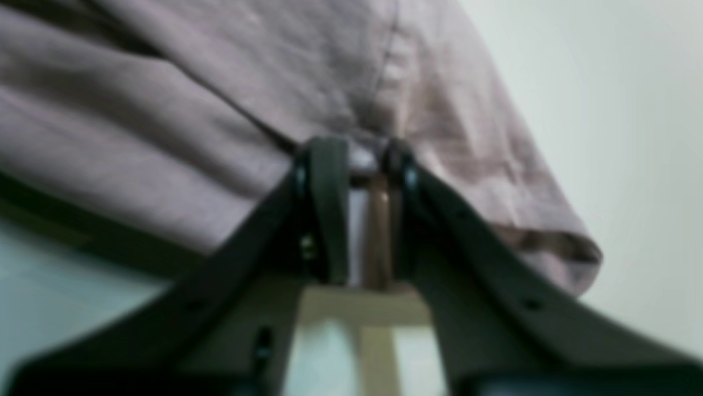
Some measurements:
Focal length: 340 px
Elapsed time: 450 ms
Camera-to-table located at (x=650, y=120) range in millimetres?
Depth: 190 mm.
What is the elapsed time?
The elapsed time is 450 ms.
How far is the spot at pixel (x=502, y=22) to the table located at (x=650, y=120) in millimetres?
Straight line: 110 mm.
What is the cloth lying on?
A pale, flat surface
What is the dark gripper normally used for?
Grasping and moving objects
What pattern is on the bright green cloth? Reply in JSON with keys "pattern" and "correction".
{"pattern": null, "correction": "The cloth is not bright green; it is a dull greyish mauve."}
